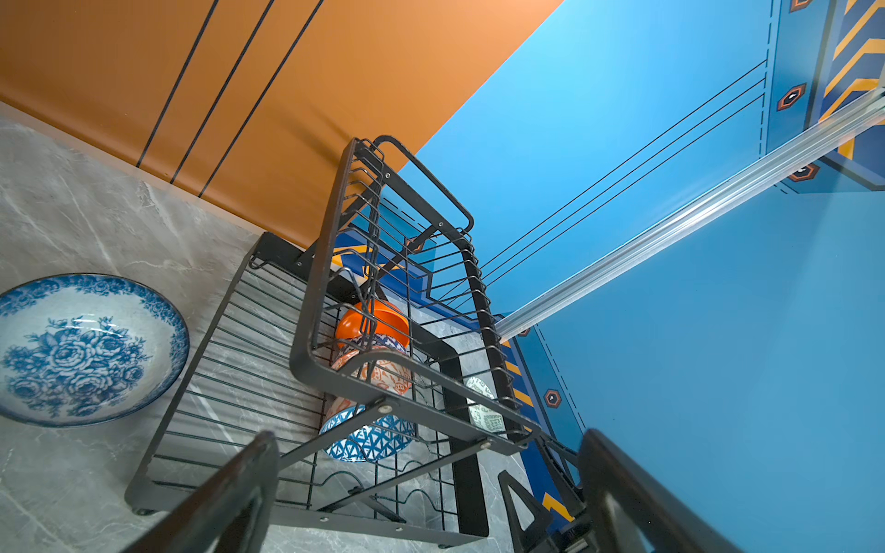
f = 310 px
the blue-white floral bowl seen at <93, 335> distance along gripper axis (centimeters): 16
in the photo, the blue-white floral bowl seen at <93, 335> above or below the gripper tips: above
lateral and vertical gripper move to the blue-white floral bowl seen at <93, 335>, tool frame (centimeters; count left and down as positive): [+29, +8]
